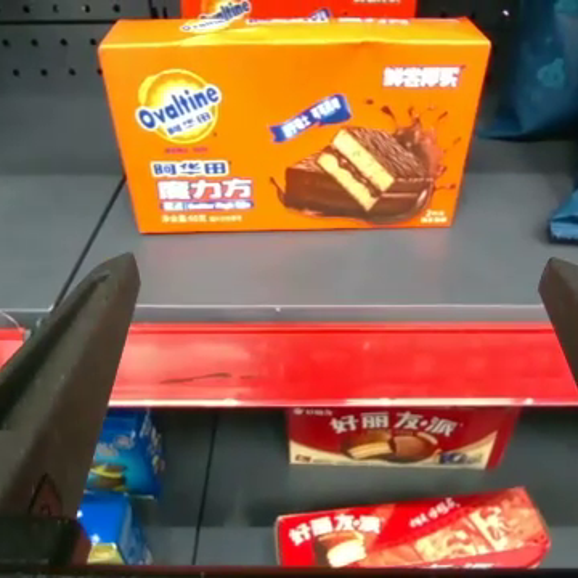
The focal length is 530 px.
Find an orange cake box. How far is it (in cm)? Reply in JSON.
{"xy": [296, 122], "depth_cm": 29.7}
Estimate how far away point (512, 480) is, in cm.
70.4
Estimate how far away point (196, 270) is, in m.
0.306
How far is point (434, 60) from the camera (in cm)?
28.0
